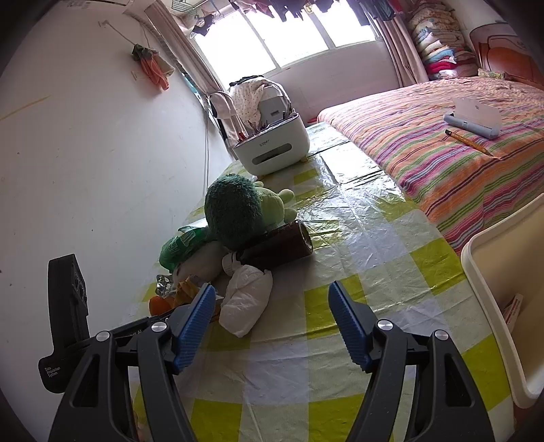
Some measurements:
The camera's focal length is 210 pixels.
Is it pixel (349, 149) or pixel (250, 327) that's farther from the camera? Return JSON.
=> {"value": "pixel (349, 149)"}
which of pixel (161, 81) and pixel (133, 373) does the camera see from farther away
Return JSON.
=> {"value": "pixel (161, 81)"}
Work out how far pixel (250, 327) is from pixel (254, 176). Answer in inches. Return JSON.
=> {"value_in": 20.4}
